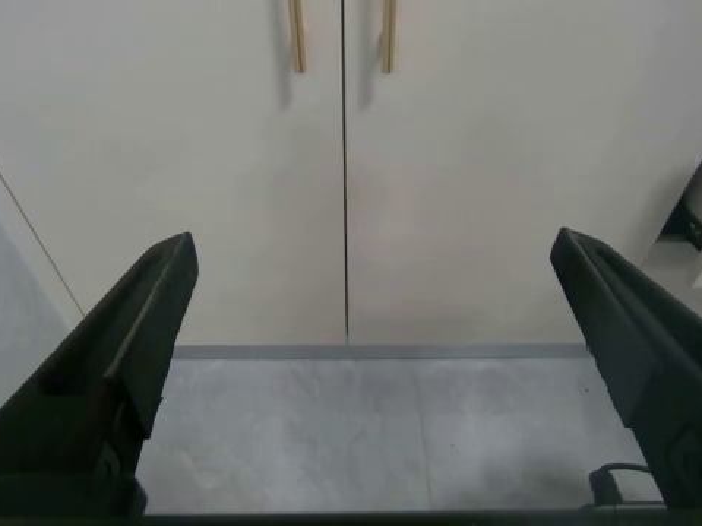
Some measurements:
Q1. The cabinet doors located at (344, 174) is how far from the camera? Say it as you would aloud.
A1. fifty-six centimetres

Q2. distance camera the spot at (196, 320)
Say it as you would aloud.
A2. seventy-four centimetres

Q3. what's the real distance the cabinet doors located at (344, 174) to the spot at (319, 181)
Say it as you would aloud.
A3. three centimetres

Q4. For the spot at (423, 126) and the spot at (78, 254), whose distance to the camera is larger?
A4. the spot at (78, 254)

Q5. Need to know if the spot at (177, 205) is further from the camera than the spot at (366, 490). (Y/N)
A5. N

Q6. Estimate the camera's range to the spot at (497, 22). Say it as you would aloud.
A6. forty-four centimetres

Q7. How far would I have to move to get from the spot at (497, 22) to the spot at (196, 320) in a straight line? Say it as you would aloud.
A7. fifty-seven centimetres

